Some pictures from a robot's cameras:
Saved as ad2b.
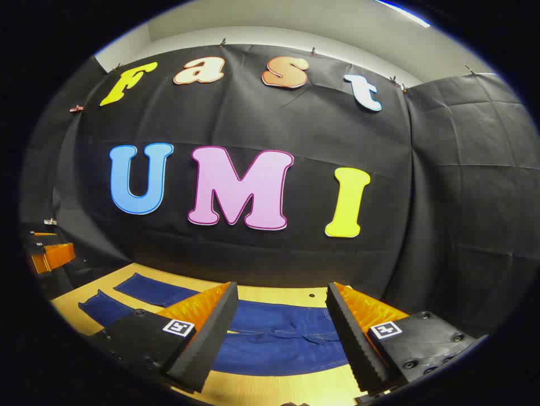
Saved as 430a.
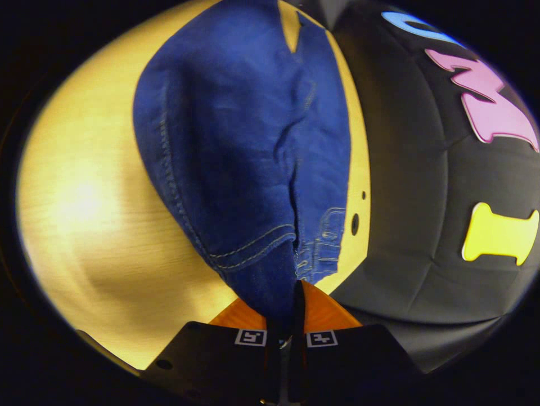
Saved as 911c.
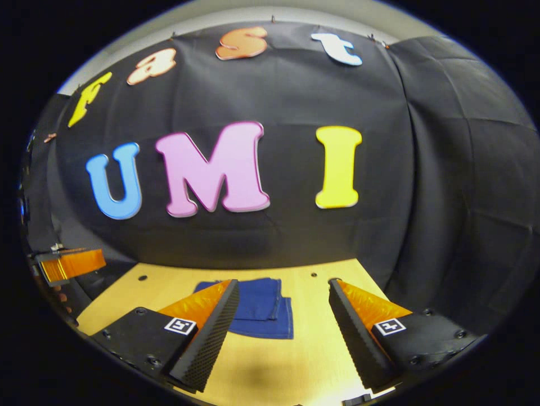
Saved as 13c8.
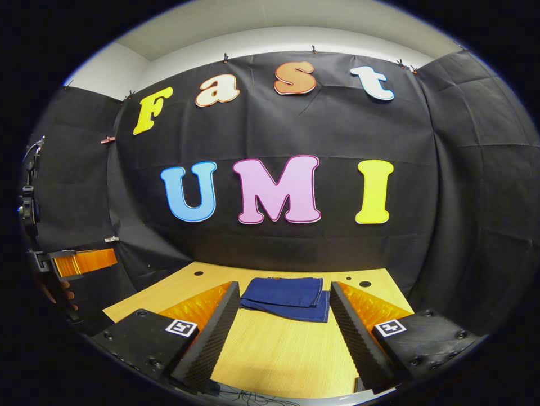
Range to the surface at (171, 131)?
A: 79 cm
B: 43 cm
A
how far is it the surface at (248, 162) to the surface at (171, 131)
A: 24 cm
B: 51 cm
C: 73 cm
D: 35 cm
B
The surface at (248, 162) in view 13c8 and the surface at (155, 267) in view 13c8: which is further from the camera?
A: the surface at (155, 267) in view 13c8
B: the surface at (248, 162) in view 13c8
A
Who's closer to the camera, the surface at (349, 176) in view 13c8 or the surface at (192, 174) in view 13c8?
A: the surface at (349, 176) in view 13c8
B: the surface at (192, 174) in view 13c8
A
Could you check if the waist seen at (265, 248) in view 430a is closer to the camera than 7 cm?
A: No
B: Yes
A
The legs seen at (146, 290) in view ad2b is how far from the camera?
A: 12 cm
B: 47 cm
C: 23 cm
B
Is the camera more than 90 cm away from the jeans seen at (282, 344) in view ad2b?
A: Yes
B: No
B
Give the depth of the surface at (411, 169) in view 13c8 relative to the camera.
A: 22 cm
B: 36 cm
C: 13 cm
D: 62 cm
D
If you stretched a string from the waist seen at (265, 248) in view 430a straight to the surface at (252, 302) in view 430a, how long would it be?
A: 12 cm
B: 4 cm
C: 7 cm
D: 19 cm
B
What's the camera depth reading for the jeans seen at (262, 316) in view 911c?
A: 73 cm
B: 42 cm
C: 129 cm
B
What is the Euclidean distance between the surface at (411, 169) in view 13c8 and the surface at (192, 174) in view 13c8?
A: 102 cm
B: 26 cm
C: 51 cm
A
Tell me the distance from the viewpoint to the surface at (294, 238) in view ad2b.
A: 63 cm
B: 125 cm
A
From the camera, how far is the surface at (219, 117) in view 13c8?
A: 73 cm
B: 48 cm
A
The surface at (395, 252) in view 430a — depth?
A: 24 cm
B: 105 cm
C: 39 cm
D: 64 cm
C
